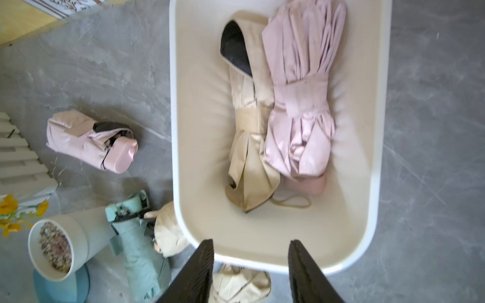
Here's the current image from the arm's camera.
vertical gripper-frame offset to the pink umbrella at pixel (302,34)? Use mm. up: 109 mm
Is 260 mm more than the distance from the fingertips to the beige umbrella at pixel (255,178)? yes
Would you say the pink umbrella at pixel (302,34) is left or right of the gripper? right
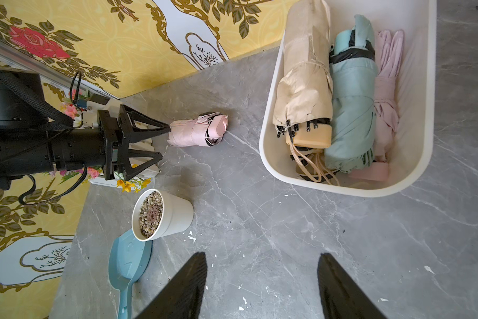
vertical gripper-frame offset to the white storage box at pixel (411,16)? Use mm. up: 136 mm
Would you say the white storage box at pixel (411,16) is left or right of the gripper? right
